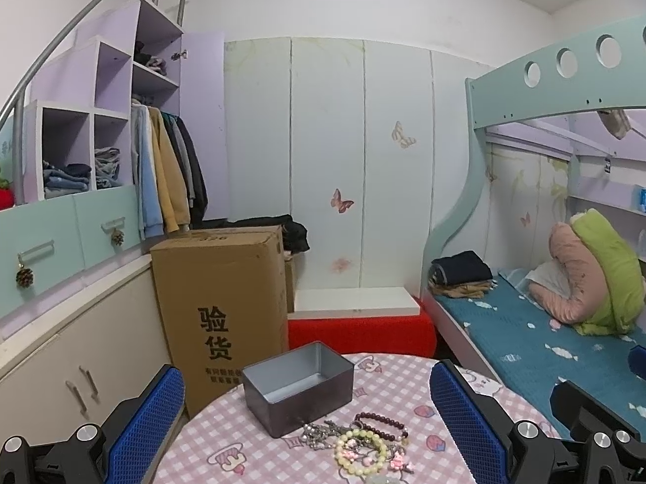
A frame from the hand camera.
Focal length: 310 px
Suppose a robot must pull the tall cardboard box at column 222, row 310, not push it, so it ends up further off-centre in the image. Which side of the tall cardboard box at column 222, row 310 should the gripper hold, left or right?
left

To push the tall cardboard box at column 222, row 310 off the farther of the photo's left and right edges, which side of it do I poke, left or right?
left

